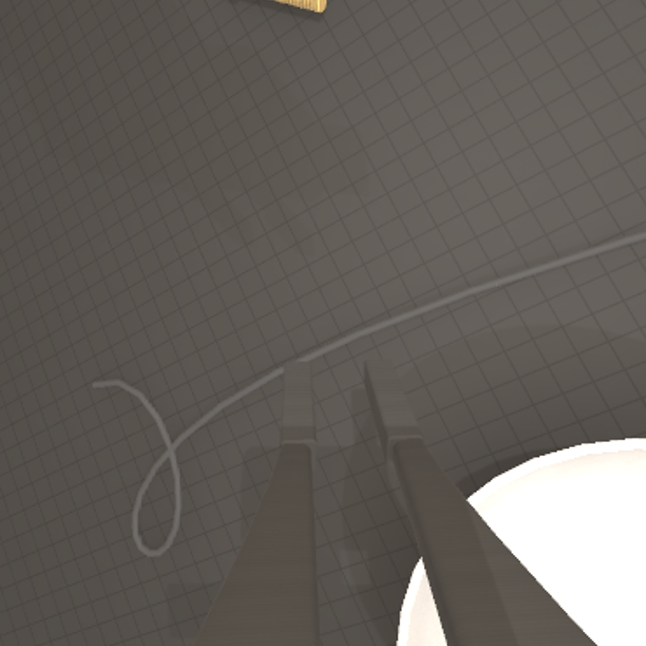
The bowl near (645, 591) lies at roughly 0.164 meters from the camera.
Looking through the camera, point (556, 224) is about 0.164 meters away.
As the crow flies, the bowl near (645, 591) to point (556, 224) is 0.135 meters.
